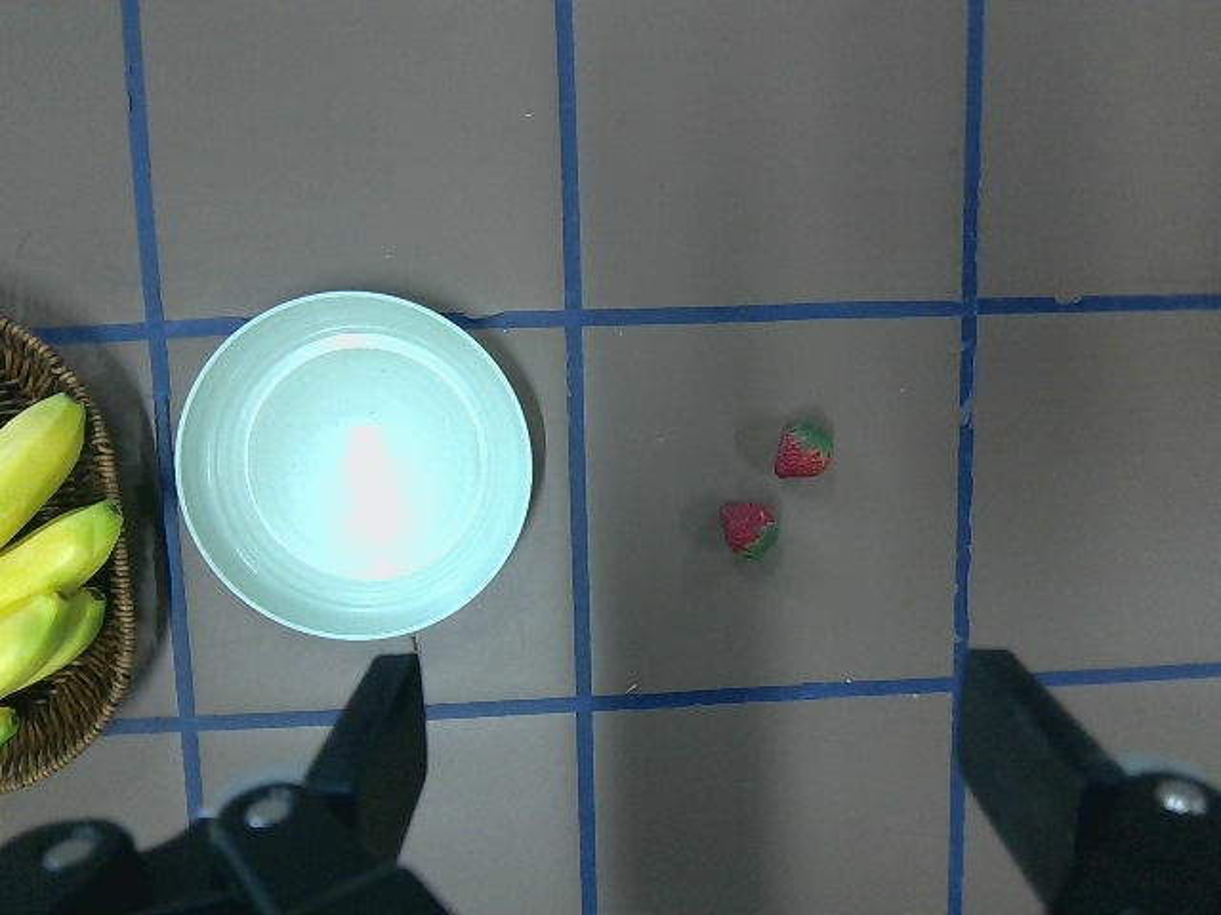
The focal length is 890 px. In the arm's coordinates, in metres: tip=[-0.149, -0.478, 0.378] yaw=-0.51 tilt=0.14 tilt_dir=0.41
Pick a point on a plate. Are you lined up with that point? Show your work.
Plate: pixel (353, 448)
Where the gripper would land: (605, 460)
Offset right in the image ≈ -0.146 m
Offset up in the image ≈ 0.010 m
Image right, in the arm's axes = (cos(yaw), sin(yaw)) = (cos(-0.51), sin(-0.51)) = (0.873, -0.488)
Image up, in the arm's axes = (-sin(yaw), cos(yaw)) = (0.488, 0.873)
Move = offset right * image right + offset up * image up = -0.146 * (0.873, -0.488) + 0.010 * (0.488, 0.873) = (-0.123, 0.080) m
New position = tip + move = (-0.149, -0.478) + (-0.123, 0.080) = (-0.272, -0.398) m
Distance to move = sqrt((-0.123)^2 + 0.080^2) = 0.147 m
Lined up (within 0.02 m)? 0.147 >= 0.02, so no
